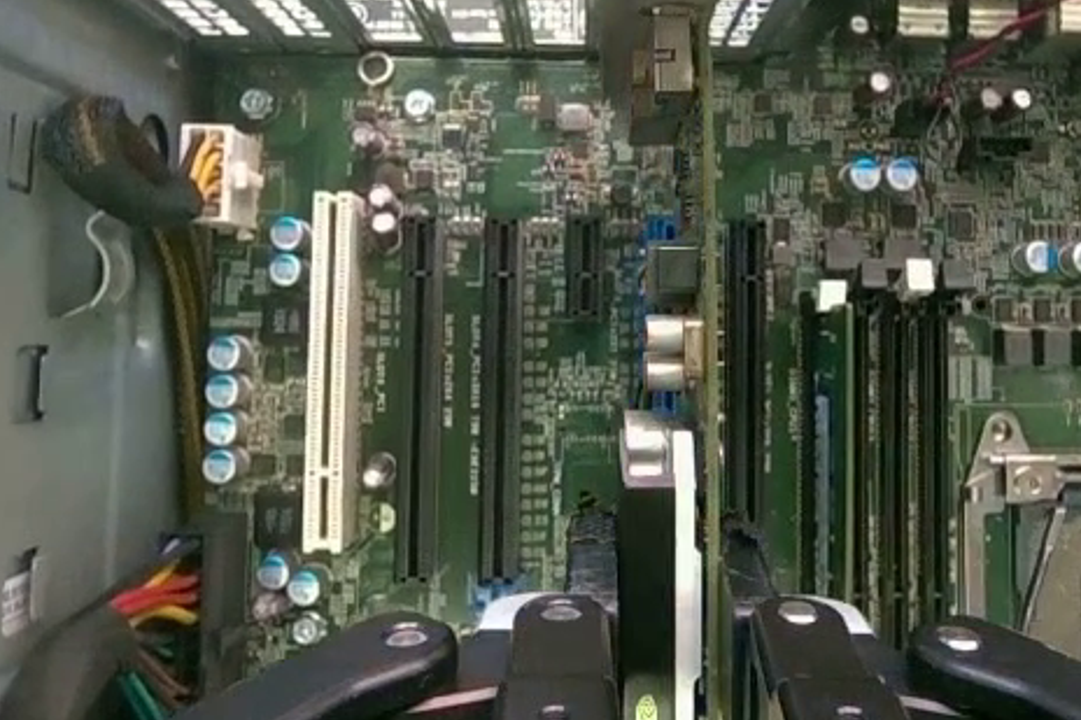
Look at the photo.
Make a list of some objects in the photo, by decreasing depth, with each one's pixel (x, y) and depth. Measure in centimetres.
- black pcie slot: [502, 283]; 23.2 cm
- blue silver capacitor: [865, 173]; 23.1 cm
- blue silver capacitor: [900, 175]; 23.1 cm
- black ram slot: [746, 269]; 23.1 cm
- black pcie slot: [418, 474]; 22.8 cm
- blue silver capacitor: [287, 236]; 22.6 cm
- blue silver capacitor: [285, 271]; 22.5 cm
- white pci slot: [336, 271]; 22.3 cm
- blue silver capacitor: [231, 353]; 22.2 cm
- blue silver capacitor: [224, 390]; 22.1 cm
- blue silver capacitor: [220, 429]; 22.0 cm
- blue silver capacitor: [273, 569]; 21.9 cm
- blue silver capacitor: [222, 467]; 21.9 cm

